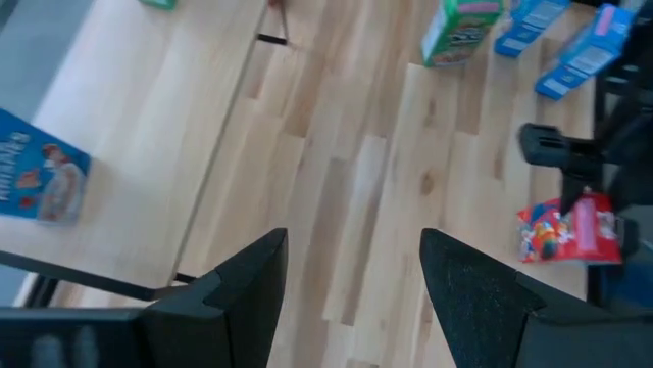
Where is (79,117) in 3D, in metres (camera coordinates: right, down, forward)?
(-0.267, -0.075, 0.350)

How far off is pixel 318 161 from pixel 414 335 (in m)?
0.282

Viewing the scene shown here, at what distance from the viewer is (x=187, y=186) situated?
1.112 feet

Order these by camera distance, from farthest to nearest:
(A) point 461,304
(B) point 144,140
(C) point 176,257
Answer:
(B) point 144,140
(C) point 176,257
(A) point 461,304

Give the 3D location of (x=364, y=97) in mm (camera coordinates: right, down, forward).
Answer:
(59, -144, 535)

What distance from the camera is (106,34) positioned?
375 millimetres

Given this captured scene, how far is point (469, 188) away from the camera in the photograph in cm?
50.5

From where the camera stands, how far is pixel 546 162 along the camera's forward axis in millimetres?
314

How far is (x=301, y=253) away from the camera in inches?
18.56

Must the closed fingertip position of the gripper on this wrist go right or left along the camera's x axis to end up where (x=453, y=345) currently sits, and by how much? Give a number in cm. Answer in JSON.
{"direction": "right", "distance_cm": 2.2}

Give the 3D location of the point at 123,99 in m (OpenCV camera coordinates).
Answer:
(-0.223, -0.095, 0.358)

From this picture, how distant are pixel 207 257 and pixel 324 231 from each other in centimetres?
16.9

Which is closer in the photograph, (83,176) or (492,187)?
(83,176)

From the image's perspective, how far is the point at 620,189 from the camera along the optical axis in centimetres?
33.3

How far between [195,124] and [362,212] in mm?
258

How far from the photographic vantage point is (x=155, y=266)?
318mm

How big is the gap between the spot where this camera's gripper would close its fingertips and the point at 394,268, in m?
0.384

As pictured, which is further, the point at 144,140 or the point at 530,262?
the point at 530,262

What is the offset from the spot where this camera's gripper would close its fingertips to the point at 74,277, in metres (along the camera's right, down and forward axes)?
(-0.232, 0.060, 0.177)

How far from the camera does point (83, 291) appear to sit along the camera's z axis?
44.6 cm

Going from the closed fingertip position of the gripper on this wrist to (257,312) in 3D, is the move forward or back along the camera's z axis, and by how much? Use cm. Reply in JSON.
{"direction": "back", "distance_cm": 3.5}

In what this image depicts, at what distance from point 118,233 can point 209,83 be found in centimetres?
18.3

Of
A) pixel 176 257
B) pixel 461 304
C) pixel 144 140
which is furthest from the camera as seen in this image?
pixel 144 140

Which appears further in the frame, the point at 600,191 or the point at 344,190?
the point at 344,190

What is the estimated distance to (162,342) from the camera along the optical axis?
4.0cm

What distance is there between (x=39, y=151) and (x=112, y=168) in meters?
0.067

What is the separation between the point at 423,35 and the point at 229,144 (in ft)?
1.245
